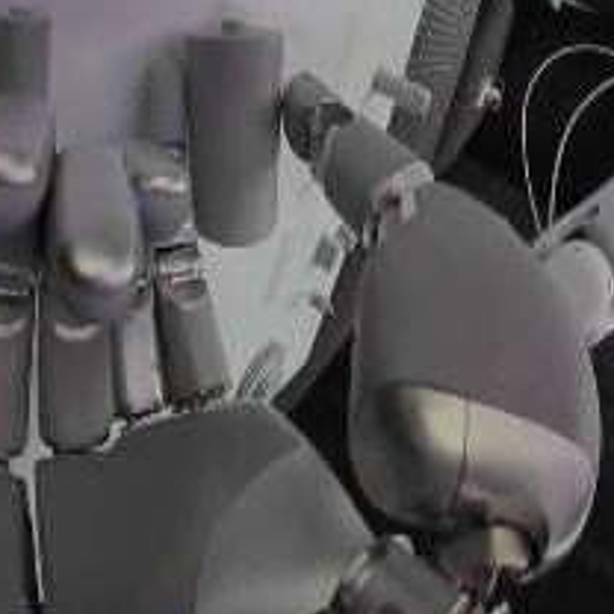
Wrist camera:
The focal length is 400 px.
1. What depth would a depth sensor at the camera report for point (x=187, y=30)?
approximately 4.6 in
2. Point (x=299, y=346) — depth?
approximately 17.7 in
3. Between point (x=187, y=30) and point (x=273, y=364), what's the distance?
approximately 10.4 in
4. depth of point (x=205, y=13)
approximately 4.7 in
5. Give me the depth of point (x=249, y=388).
approximately 12.9 in
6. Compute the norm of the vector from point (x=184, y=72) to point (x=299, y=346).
approximately 13.5 in
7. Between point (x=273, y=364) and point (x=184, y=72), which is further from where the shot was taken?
point (x=273, y=364)
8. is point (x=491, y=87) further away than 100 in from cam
no
